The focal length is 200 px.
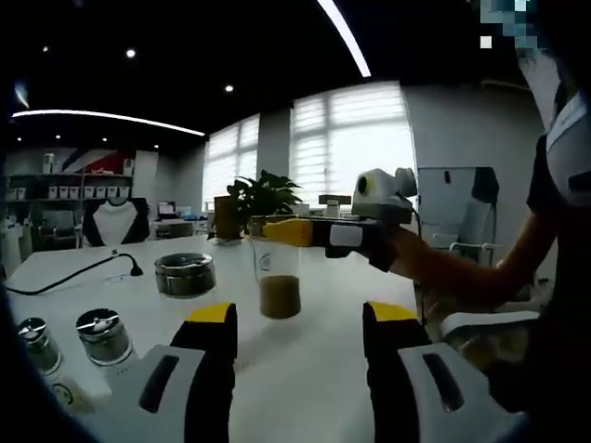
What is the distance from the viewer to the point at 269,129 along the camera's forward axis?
2913mm

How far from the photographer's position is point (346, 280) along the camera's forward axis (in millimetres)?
430

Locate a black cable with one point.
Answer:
[77,273]

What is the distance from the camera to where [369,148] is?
7.140 ft

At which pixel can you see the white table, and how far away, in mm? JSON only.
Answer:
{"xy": [314, 370], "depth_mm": 159}

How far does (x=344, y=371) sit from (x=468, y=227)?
1.843 meters

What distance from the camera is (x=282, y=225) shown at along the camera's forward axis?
18.7 centimetres

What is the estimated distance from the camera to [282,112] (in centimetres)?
276.0

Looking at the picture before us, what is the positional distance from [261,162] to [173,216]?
1.749 meters

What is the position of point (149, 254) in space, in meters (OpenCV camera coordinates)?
(-0.577, 0.129, 0.604)

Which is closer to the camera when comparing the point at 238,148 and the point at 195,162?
the point at 238,148

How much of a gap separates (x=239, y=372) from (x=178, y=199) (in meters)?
5.441

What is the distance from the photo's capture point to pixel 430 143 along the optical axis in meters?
1.716

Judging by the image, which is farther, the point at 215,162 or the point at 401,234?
the point at 215,162

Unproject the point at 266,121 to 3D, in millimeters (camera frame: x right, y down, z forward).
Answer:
(-500, -1673, 2943)

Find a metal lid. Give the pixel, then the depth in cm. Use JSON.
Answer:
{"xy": [184, 275], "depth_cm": 12.4}

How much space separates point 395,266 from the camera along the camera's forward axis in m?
0.224

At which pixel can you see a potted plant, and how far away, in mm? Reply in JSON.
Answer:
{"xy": [256, 197], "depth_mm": 941}

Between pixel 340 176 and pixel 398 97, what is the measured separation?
1.362 meters

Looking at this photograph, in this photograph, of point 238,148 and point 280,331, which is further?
point 238,148

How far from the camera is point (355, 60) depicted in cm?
151.7
